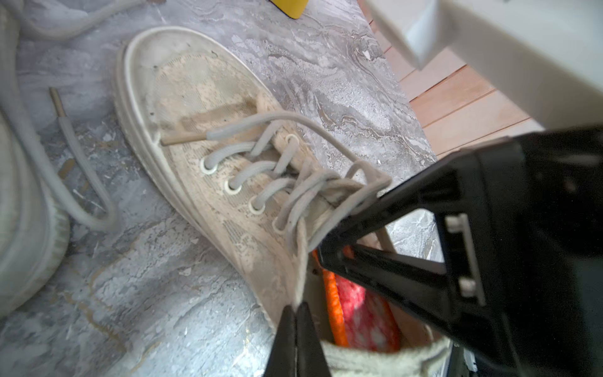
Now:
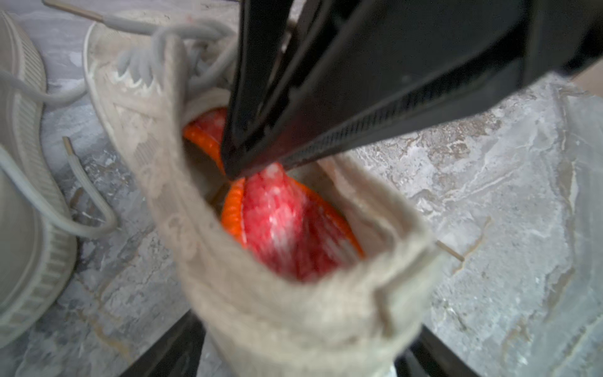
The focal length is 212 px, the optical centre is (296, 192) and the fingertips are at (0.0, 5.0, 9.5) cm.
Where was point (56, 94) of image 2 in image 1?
[39, 18]
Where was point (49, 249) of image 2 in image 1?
[54, 236]
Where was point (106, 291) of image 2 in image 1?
[98, 279]
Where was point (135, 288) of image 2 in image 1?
[129, 281]
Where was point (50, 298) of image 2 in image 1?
[44, 282]
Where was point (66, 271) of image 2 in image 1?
[62, 256]
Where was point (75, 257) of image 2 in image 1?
[68, 240]
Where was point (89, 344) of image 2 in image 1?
[78, 327]
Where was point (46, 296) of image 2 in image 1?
[43, 281]
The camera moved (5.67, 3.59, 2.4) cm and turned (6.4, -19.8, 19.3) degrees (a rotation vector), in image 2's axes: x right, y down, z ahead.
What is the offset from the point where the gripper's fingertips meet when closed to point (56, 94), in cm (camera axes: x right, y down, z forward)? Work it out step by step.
In image 1: (39, 18)
Lens distortion: small
Without the rotation = (39, 18) rotated by (-6.4, 19.8, -19.3) degrees = (154, 147)
Disparity in x = 154 − 56 = 98 px
Pixels from centre = 154 − 296 = -142 px
Depth = (focal length × move right − pixels from centre × move ahead) / disparity = (212 × 5.67 − (-142) × 2.4) / 98 = (1202.04 − (-340.8)) / 98 = 1542.84 / 98 = 15.7 cm
Right of the camera ≈ -17.8 cm
Down from the camera ≈ -6.9 cm
Offset = (right, down, depth) − fingertips = (-17.8, -6.9, 15.7) − (0.0, 5.0, 9.5) = (-17.8, -11.9, 6.2) cm
Between the fingers? no
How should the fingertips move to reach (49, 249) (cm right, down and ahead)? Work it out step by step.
In image 1: (54, 236)
Lens distortion: small
Without the rotation = (54, 236) rotated by (-6.4, 19.8, -19.3) degrees = (195, 299)
Disparity in x = 195 − 49 = 146 px
Pixels from centre = 195 − 296 = -101 px
Depth = (focal length × move right − pixels from centre × move ahead) / disparity = (212 × 5.67 − (-101) × 2.4) / 146 = (1202.04 − (-242.4)) / 146 = 1444.44 / 146 = 9.9 cm
Right of the camera ≈ -11.5 cm
Down from the camera ≈ 2.5 cm
Offset = (right, down, depth) − fingertips = (-11.5, 2.5, 9.9) − (0.0, 5.0, 9.5) = (-11.5, -2.5, 0.4) cm
Between the fingers? no
